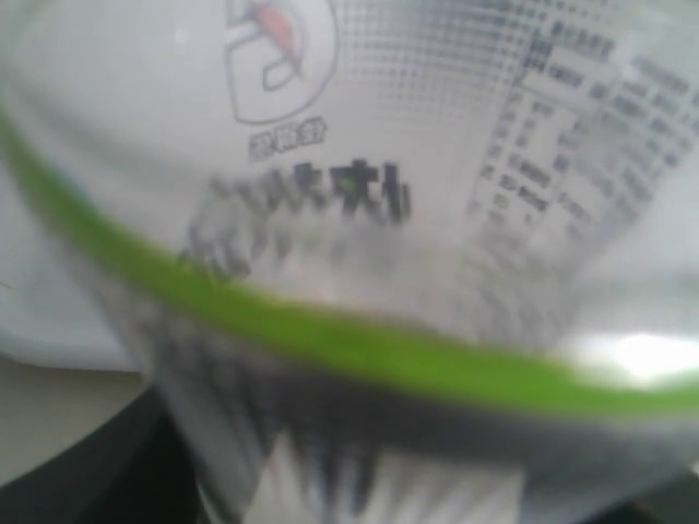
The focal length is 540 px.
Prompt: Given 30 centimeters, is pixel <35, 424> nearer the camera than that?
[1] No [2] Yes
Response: 2

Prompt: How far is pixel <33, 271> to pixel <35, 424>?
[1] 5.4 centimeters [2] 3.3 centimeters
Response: 1

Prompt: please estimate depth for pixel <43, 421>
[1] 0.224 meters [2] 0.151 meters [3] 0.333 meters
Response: 2

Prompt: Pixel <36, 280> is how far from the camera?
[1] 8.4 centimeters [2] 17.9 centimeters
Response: 2

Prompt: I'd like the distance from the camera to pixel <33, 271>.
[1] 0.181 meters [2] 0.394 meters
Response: 1

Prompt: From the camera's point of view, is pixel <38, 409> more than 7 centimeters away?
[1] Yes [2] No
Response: 1

